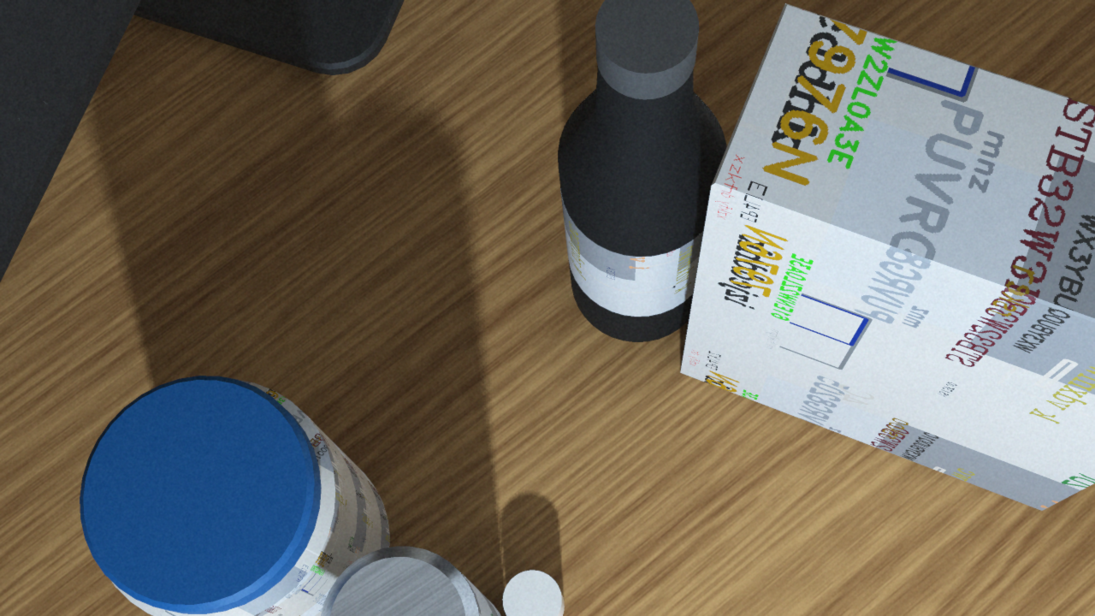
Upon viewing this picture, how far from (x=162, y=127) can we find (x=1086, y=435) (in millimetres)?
429

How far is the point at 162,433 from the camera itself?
18.12 inches

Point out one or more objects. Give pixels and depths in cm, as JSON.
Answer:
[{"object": "jar", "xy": [225, 503], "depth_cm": 45.2}]

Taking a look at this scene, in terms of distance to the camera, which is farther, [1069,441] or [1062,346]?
[1069,441]

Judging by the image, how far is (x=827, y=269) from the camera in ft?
1.379

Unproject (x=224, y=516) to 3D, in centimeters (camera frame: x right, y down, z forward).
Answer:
(-10.6, 6.8, 45.1)

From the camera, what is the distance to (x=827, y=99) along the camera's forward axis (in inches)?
15.80

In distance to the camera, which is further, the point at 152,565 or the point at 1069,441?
the point at 1069,441

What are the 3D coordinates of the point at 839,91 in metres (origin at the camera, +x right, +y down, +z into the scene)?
(0.085, -0.063, 0.402)

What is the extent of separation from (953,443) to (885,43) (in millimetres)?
196

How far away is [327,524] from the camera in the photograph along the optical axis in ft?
1.534

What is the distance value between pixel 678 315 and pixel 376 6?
0.212m

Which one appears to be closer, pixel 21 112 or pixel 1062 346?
pixel 1062 346

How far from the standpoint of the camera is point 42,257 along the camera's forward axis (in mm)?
635

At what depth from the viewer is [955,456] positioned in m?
0.553

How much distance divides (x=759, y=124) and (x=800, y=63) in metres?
0.023

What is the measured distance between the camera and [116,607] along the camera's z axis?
0.586 meters

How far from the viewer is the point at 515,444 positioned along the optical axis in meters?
0.598
